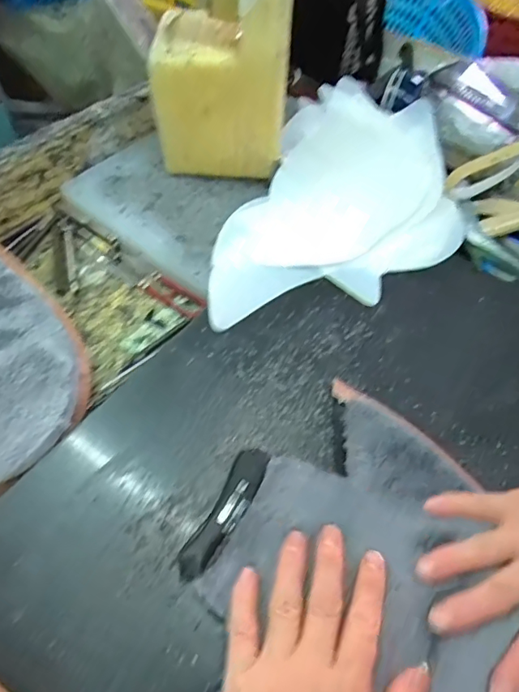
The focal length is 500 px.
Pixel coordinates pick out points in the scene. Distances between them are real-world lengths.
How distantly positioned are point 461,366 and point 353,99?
307 millimetres

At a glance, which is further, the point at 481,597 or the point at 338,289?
the point at 338,289

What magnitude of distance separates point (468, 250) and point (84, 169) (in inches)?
15.35

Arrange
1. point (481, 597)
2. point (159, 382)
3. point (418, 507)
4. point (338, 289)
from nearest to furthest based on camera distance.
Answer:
point (481, 597)
point (418, 507)
point (159, 382)
point (338, 289)

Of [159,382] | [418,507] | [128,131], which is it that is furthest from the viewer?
[128,131]

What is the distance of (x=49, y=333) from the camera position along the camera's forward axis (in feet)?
1.24

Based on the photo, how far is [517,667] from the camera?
0.27 metres

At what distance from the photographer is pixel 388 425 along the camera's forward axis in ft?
1.14

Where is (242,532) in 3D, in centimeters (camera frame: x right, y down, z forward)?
(-1.1, 11.5, 30.8)

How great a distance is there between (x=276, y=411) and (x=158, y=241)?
0.669 feet

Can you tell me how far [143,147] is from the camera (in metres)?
0.55

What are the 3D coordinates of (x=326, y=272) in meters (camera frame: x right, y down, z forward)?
(0.060, -0.066, 0.449)

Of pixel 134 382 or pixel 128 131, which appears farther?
pixel 128 131

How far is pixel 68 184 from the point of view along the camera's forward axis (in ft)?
1.65

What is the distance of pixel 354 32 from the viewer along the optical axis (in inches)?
22.92

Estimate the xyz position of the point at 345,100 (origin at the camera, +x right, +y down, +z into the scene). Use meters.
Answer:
(0.089, -0.256, 0.525)

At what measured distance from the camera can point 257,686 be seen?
246mm

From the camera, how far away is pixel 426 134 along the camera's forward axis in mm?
516

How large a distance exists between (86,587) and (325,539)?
146 mm

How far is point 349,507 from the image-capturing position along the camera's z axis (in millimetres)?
319

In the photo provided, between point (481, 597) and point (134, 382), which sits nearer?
point (481, 597)

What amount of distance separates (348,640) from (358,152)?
1.431 ft

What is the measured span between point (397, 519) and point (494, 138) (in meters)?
0.40
